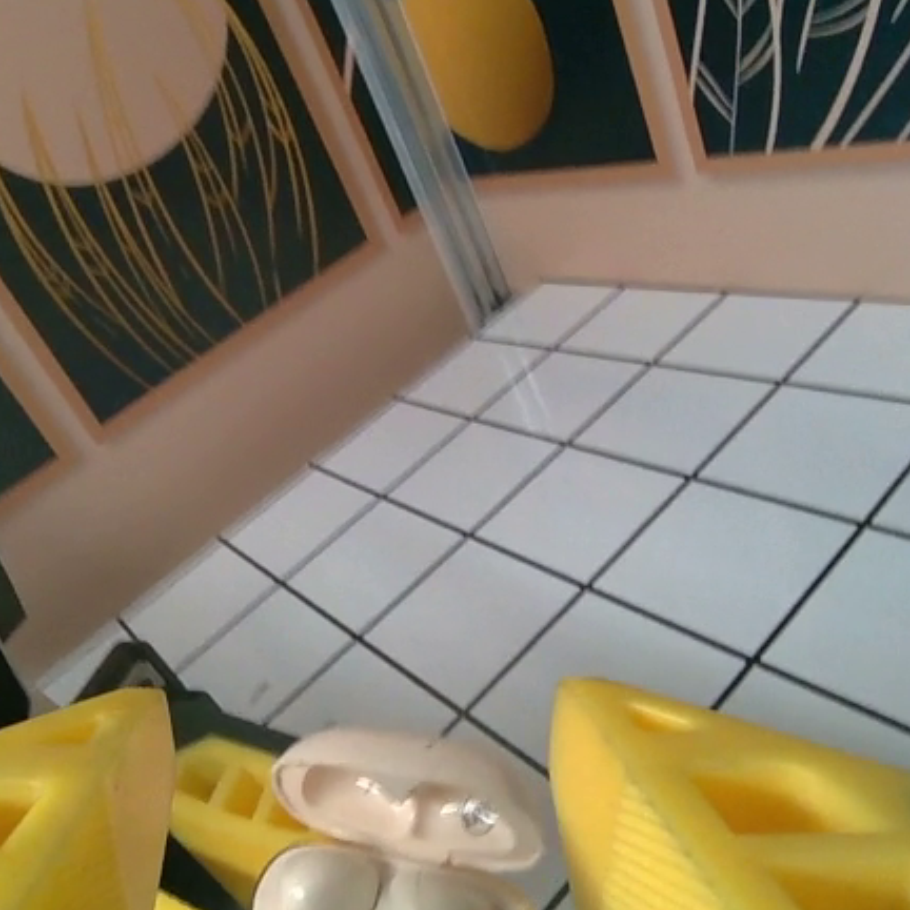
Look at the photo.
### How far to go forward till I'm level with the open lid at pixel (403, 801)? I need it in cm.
3.7

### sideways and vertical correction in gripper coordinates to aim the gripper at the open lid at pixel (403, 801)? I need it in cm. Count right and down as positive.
1.0, 5.8

